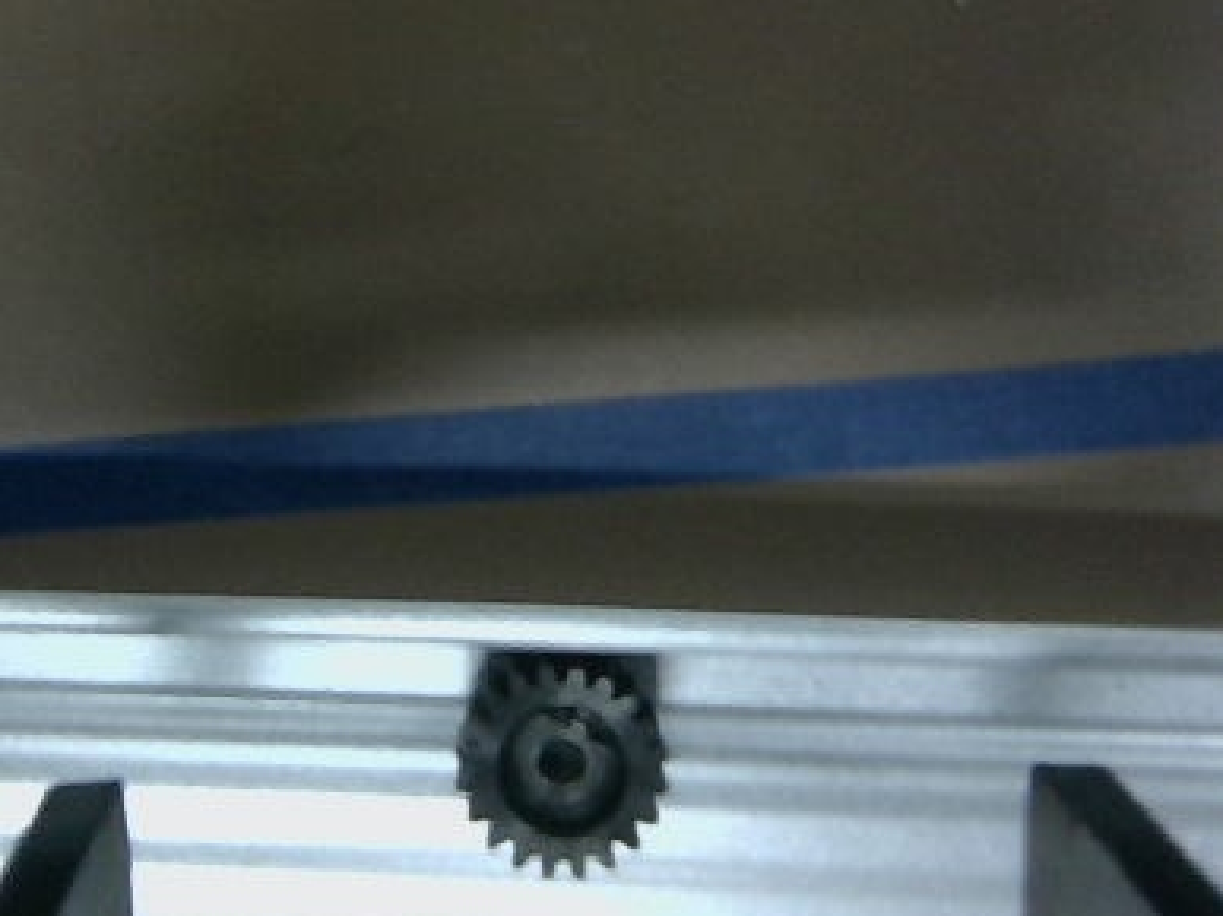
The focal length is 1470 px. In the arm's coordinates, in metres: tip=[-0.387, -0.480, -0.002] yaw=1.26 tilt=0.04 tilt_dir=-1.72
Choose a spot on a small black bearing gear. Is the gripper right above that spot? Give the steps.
Small black bearing gear: at (562, 752)
Spot straight below the gripper: (567, 809)
Error right in the picture ≈ -0.001 m
Error up in the picture ≈ 0.010 m
Picture right, in the arm's axes = (cos(yaw), sin(yaw)) = (cos(1.26), sin(1.26)) = (0.306, 0.952)
Picture up, in the arm's axes = (-sin(yaw), cos(yaw)) = (-0.952, 0.306)
Move = error right * picture right + error up * picture up = -0.001 * (0.306, 0.952) + 0.010 * (-0.952, 0.306) = (-0.010, 0.002) m
Goal = tip + move = (-0.387, -0.480) + (-0.010, 0.002) = (-0.397, -0.478) m
Length of the move = sqrt((-0.010)^2 + 0.002^2) = 0.010 m
Lined up (within 0.02 m)? 0.010 < 0.02, so yes
